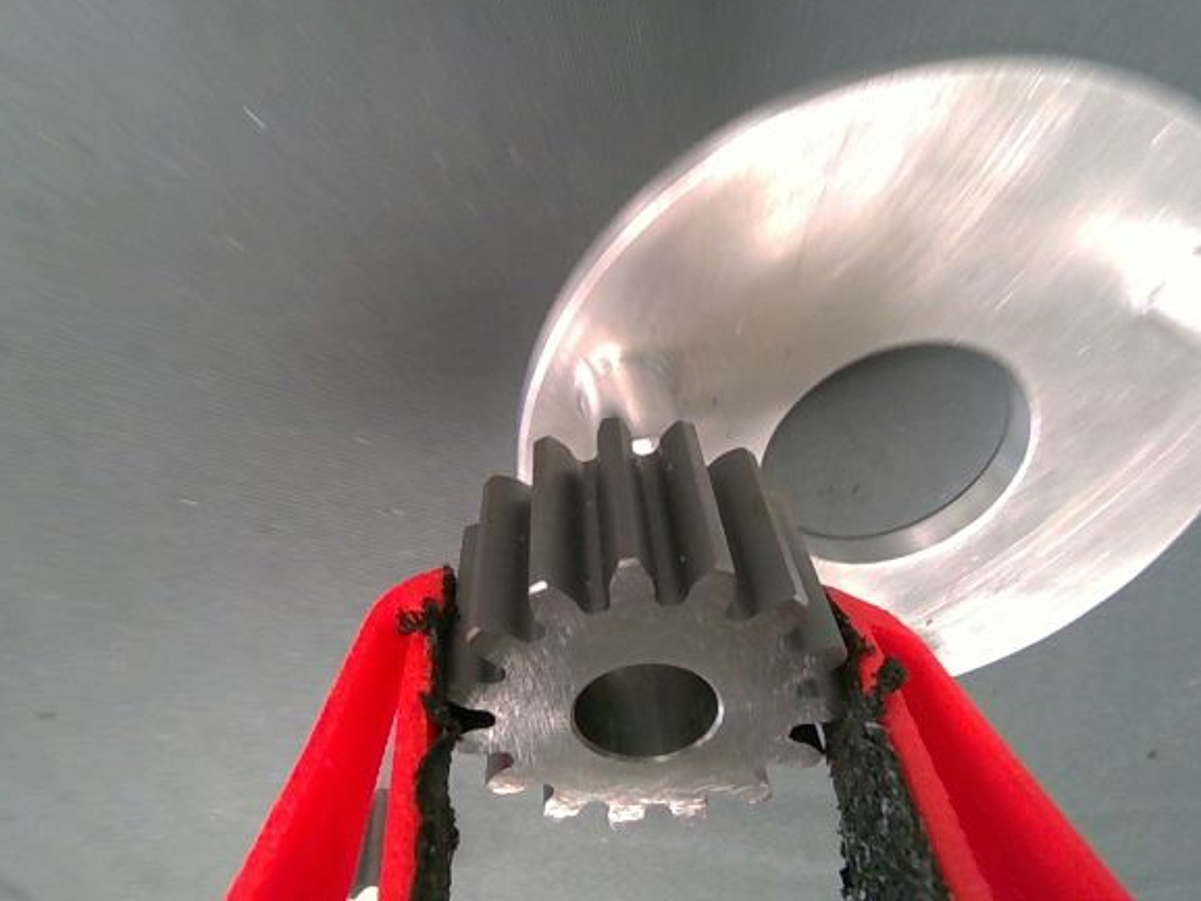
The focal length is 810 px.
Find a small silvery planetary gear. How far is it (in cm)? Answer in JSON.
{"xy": [648, 641], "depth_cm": 7.6}
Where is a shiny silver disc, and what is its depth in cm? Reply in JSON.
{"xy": [1008, 213], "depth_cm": 12.3}
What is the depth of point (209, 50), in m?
0.107
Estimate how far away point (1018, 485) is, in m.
0.153
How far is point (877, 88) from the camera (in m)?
0.112
